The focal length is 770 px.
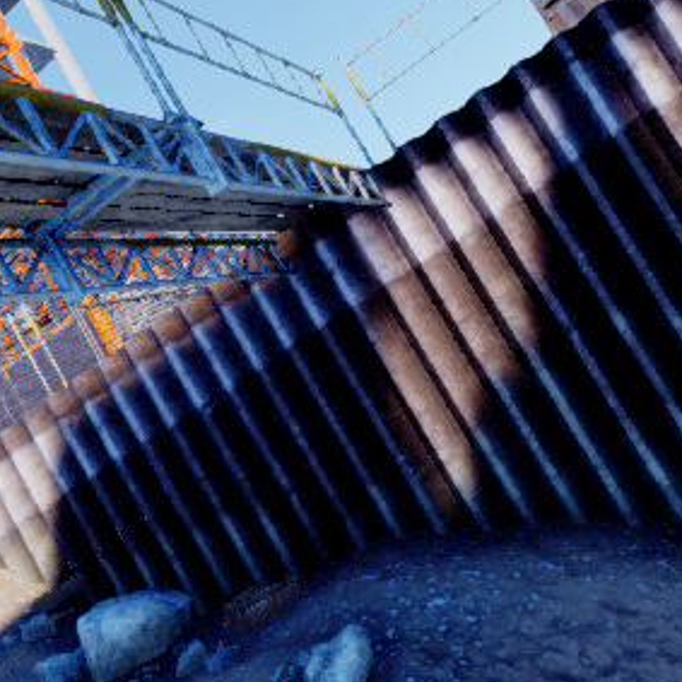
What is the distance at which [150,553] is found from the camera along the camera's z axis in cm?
1080

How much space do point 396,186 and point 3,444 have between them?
688 cm

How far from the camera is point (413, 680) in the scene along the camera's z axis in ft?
22.7

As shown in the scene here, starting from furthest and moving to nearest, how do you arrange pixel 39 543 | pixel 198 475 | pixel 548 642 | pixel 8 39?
1. pixel 8 39
2. pixel 39 543
3. pixel 198 475
4. pixel 548 642

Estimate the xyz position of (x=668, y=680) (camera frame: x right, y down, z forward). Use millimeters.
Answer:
(2851, 2922, 6482)

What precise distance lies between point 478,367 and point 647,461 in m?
2.08

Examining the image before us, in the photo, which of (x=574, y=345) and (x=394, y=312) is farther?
(x=394, y=312)

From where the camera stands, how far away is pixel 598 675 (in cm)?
664

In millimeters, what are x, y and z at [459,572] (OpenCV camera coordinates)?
(1310, 2463, 8252)

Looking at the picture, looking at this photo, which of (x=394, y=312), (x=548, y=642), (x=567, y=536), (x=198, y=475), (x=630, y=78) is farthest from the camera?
(x=198, y=475)

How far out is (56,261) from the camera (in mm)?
5975

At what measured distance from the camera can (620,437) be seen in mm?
8174

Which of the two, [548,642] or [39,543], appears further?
[39,543]

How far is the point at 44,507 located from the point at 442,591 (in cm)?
606

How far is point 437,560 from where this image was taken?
8571 mm

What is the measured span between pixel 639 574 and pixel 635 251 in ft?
10.8

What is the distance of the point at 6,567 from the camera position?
1189 centimetres

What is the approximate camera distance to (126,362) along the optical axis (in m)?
10.6

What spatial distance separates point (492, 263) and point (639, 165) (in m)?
1.88

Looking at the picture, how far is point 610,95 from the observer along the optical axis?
7.76 metres

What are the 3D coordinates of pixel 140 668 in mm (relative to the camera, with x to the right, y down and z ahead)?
(-2085, 3518, 8760)

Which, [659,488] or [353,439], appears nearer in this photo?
[659,488]

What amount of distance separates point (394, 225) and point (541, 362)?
2294 mm
